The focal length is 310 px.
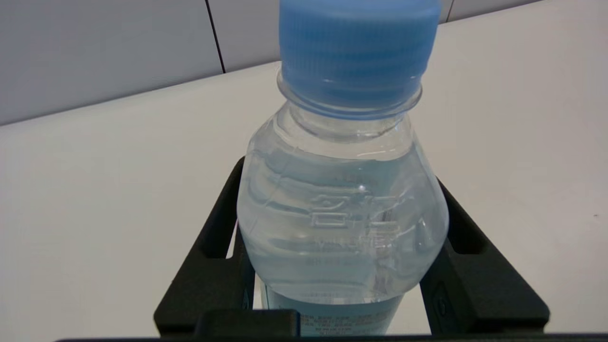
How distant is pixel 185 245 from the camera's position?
0.27 meters

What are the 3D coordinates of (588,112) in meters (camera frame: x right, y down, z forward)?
(0.353, -0.079, 0.382)

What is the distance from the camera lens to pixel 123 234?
0.28m

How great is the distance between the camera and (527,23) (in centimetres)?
54.7

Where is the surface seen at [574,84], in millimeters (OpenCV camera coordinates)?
(369, -126, 421)

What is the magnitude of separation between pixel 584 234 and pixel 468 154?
0.404 feet

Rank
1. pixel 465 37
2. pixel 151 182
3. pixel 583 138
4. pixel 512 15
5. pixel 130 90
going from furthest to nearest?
1. pixel 512 15
2. pixel 465 37
3. pixel 130 90
4. pixel 583 138
5. pixel 151 182

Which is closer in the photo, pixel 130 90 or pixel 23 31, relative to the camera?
pixel 23 31

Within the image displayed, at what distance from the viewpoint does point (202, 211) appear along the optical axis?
297 mm

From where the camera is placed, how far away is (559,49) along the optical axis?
48.4cm

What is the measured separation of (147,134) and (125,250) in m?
0.16

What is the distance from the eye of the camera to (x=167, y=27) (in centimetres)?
38.1

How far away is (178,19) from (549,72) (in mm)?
520

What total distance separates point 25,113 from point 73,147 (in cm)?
9.8

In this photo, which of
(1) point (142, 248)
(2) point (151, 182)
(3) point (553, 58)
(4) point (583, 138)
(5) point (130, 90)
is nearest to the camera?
(1) point (142, 248)

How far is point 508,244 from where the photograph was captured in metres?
0.27

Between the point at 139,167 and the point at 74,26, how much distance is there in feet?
0.59

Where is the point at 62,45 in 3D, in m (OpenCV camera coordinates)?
(-0.285, -0.151, 0.352)

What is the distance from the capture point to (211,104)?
0.41 metres

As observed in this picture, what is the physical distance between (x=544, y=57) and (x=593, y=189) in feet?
0.89

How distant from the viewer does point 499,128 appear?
1.200ft

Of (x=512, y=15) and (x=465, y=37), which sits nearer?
(x=465, y=37)

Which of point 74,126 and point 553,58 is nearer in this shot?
point 74,126
